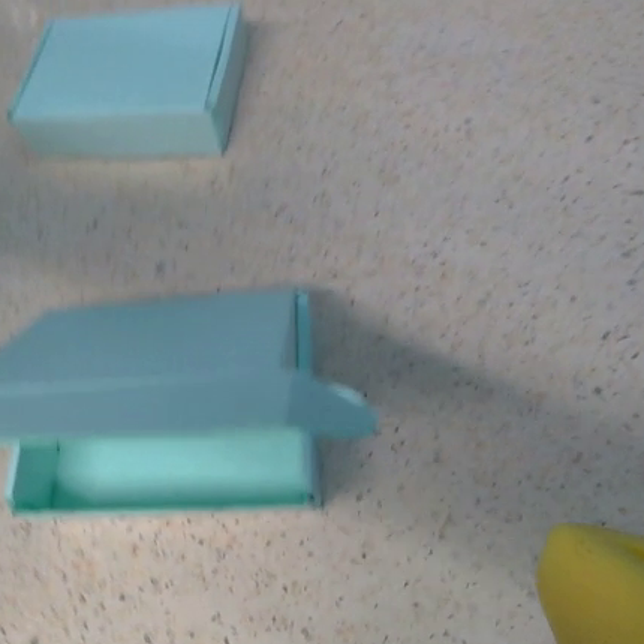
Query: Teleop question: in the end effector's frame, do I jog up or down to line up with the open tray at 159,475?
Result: Down
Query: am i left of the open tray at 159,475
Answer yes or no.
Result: No
